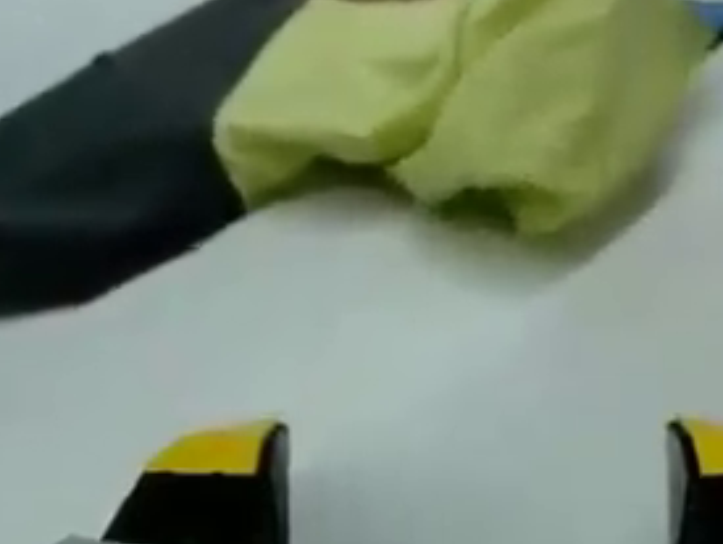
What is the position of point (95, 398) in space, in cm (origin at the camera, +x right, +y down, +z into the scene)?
(-8.2, 4.0, 15.4)

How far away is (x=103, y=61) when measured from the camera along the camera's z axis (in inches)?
10.19

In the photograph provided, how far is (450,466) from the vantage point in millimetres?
149

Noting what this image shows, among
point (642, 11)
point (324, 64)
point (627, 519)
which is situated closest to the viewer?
point (627, 519)

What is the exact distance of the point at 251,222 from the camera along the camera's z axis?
20.0 centimetres

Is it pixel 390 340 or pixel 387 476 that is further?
pixel 390 340

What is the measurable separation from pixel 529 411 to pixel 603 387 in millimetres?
27

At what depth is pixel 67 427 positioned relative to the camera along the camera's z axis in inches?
5.80

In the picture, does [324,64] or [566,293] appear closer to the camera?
[566,293]

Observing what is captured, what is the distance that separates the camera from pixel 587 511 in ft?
0.457

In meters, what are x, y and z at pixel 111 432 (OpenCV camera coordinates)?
(-0.075, 0.048, 0.148)

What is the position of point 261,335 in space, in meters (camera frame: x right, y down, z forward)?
(-0.032, 0.020, 0.173)

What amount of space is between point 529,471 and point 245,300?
0.101 metres

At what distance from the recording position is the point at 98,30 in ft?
0.919

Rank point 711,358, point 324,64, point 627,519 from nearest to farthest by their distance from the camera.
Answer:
point 627,519 < point 711,358 < point 324,64

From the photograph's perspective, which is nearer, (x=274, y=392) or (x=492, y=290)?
(x=274, y=392)

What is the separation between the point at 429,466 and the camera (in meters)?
0.149

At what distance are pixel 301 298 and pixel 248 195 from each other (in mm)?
45

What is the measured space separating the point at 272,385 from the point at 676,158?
0.710 ft

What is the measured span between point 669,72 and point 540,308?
0.441 feet

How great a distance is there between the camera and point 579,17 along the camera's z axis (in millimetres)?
191

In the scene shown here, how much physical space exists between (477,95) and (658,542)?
163 millimetres

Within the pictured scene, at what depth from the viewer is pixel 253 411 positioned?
15.7cm
